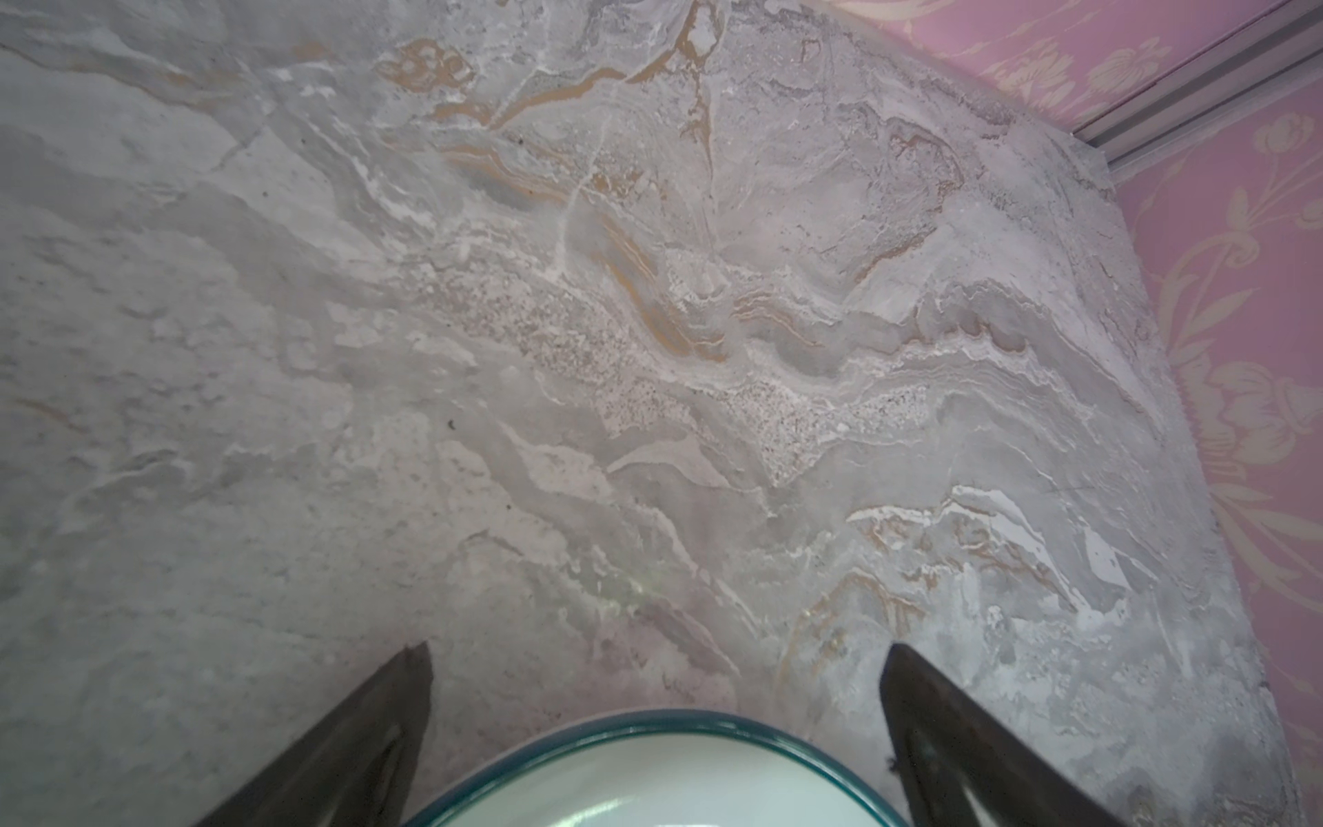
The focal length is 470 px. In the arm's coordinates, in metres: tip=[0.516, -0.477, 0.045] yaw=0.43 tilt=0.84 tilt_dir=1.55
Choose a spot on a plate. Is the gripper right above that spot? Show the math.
Plate: pixel (659, 768)
Going straight down, the gripper lands at: (607, 649)
Gap right in the image ≈ 0.010 m
Gap up in the image ≈ -0.023 m
Image right, in the arm's axes = (cos(yaw), sin(yaw)) = (cos(0.43), sin(0.43)) = (0.909, 0.417)
Image up, in the arm's axes = (-sin(yaw), cos(yaw)) = (-0.417, 0.909)
Move = gap right · image right + gap up · image up = 0.010 · (0.909, 0.417) + (-0.023) · (-0.417, 0.909) = (0.019, -0.017) m
New position = tip + move = (0.516, -0.477) + (0.019, -0.017) = (0.535, -0.494) m
Length of the move = √(0.019² + (-0.017)²) = 0.025 m
Lined up (within 0.02 m)? 0.025 ≥ 0.02, so no
